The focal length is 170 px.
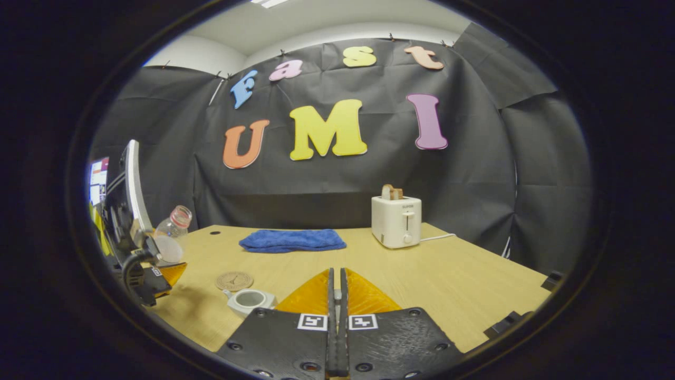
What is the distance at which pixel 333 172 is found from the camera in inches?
30.90

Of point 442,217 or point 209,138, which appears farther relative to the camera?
point 209,138

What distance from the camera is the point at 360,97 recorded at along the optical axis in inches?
28.01

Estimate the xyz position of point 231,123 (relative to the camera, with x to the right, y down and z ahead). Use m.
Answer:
(-0.682, -0.614, 0.869)

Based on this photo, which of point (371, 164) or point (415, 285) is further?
point (371, 164)

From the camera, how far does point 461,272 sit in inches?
11.58

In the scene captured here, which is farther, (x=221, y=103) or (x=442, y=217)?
(x=221, y=103)

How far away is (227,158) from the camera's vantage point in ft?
2.84

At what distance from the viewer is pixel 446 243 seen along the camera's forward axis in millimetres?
496

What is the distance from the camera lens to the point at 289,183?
2.718 ft

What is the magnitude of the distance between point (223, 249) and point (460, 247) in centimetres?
81.7

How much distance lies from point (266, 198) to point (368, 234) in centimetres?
55.1

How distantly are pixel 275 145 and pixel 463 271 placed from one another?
98.2 centimetres

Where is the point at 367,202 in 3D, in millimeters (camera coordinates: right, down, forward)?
(145, -22, 776)

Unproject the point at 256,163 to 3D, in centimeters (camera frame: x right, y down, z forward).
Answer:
(-42.8, -26.3, 85.4)

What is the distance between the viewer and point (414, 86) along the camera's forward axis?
0.62 meters

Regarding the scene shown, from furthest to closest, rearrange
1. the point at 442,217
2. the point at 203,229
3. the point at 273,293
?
the point at 203,229 > the point at 442,217 > the point at 273,293

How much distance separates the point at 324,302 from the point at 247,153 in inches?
39.46

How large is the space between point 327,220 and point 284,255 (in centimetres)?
36.0

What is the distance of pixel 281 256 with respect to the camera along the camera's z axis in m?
0.49

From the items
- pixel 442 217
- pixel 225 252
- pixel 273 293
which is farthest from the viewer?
pixel 442 217

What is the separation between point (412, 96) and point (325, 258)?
0.90 meters

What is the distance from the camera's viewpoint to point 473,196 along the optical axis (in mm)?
629
